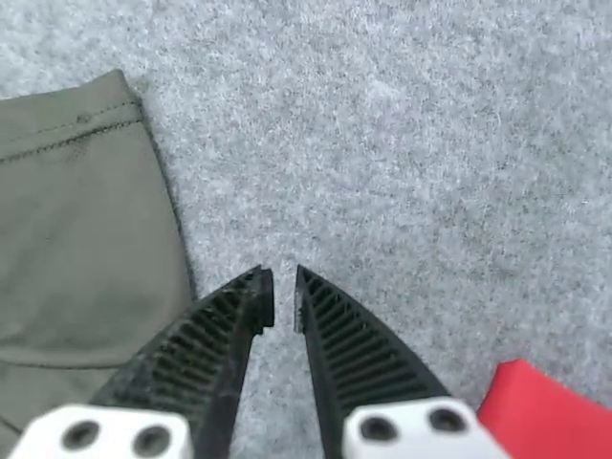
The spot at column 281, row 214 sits 16.6cm from the camera.
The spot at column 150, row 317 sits 15.7cm from the camera.
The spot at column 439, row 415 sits 7.8cm from the camera.
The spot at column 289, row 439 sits 15.8cm from the camera.
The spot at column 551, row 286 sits 17.5cm from the camera.
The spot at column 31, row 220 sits 15.7cm from the camera.
